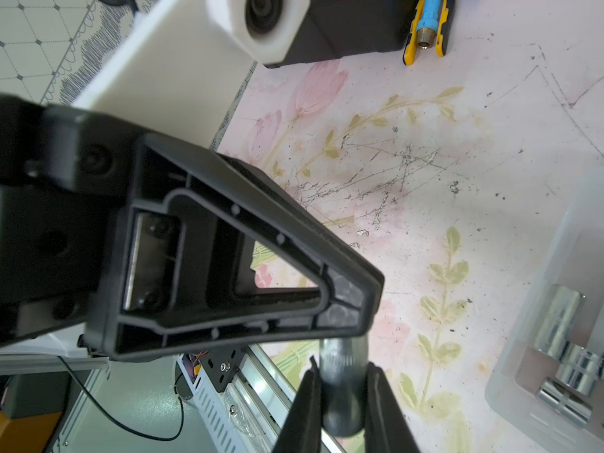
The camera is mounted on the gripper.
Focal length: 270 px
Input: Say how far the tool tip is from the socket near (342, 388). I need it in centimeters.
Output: 1.3 cm
